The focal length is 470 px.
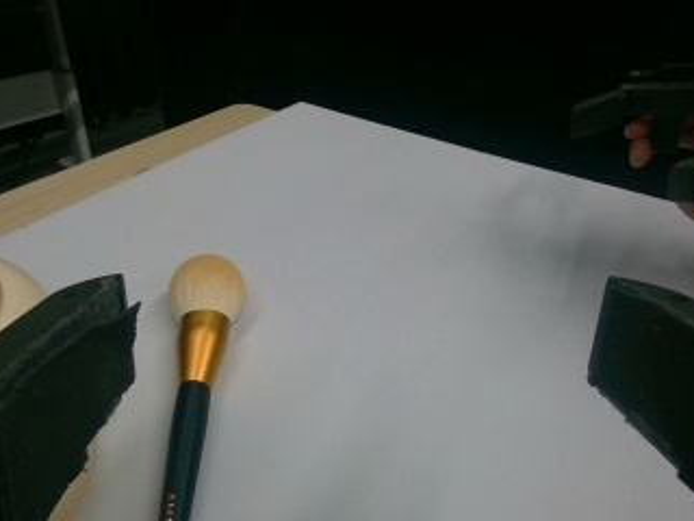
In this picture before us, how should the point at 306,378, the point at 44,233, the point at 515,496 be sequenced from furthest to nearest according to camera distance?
1. the point at 44,233
2. the point at 306,378
3. the point at 515,496

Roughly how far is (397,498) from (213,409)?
10.3 centimetres

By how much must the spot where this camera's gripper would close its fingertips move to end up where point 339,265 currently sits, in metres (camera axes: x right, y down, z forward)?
(-0.009, -0.003, 0.243)

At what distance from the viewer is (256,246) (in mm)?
366

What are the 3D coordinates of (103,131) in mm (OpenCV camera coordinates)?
(-1127, -596, 2102)

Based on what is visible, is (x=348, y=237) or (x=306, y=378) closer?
(x=306, y=378)

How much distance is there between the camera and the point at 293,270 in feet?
1.140

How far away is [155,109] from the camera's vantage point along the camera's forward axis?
92.50 inches

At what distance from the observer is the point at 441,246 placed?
15.47 inches

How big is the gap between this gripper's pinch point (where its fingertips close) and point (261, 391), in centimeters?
16.6

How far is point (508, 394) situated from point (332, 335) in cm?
10.9

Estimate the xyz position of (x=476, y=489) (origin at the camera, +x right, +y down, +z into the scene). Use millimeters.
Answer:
(62, 110, 229)

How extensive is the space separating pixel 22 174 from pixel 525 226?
1934mm

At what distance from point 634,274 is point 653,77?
0.486 feet

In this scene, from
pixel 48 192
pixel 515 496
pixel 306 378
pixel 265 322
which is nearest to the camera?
pixel 515 496

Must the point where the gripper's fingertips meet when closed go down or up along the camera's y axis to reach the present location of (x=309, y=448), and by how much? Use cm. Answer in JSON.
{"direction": "down", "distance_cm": 8.7}

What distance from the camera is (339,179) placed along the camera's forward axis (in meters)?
0.471

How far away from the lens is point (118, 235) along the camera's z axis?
357 millimetres

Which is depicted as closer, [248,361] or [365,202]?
[248,361]

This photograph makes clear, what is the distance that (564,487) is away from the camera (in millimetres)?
235

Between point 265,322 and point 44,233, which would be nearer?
point 265,322

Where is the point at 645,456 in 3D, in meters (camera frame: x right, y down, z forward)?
(0.156, 0.103, 0.255)

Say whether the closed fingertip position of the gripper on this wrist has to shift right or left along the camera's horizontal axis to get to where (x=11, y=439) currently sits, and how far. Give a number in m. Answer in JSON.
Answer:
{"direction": "left", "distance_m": 0.043}

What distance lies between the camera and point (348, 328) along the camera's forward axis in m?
0.305

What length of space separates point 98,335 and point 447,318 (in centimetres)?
27.5

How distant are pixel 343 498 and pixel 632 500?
5.53 inches

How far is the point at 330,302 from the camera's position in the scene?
32.3 centimetres
